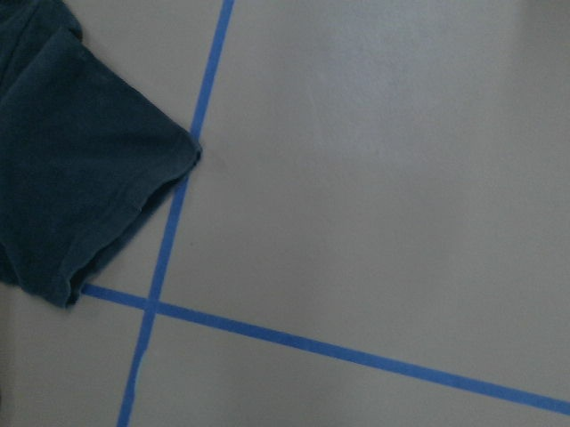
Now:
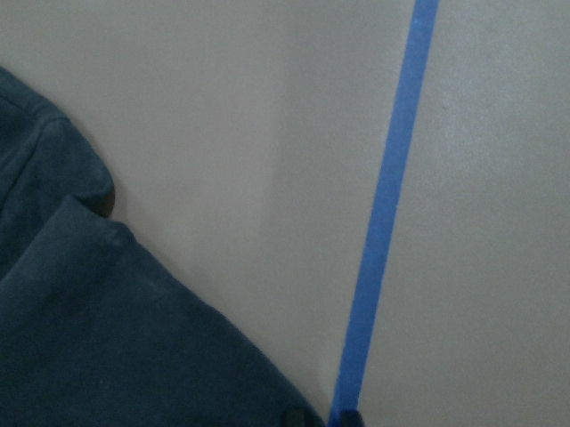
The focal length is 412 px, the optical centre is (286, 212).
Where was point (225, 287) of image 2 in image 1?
[141, 79]
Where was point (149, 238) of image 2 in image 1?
[102, 56]
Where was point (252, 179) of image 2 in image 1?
[155, 27]
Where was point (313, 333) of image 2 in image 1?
[183, 98]
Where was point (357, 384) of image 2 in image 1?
[201, 119]
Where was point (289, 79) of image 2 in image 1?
out of view
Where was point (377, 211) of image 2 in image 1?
[215, 43]
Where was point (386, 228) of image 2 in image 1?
[219, 51]
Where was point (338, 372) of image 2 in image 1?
[193, 114]
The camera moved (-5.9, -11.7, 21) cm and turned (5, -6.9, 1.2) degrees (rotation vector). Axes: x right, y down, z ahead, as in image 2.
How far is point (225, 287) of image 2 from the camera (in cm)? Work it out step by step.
Match in image 1: (141, 79)
Lens distortion: small
Without the rotation = (141, 79) rotated by (-5, 6.9, -1.2) degrees = (195, 124)
Shift in y = 124 - 287 = -163 px
Pixels from centre = 124 - 212 = -88 px
Depth = (focal length * move down - pixels from centre * move ahead) / shift = (412 * (-11.7) - (-88) * 21) / (-163) = (-4820.4 - (-1848)) / (-163) = -2972.4 / (-163) = 18.2 cm
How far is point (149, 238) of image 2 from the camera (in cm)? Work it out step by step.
Match in image 1: (102, 56)
Lens distortion: small
Without the rotation = (102, 56) rotated by (-5, 6.9, -1.2) degrees = (160, 105)
Shift in y = 105 - 238 = -133 px
Pixels from centre = 105 - 212 = -107 px
Depth = (focal length * move down - pixels from centre * move ahead) / shift = (412 * (-11.7) - (-107) * 21) / (-133) = (-4820.4 - (-2247)) / (-133) = -2573.4 / (-133) = 19.3 cm
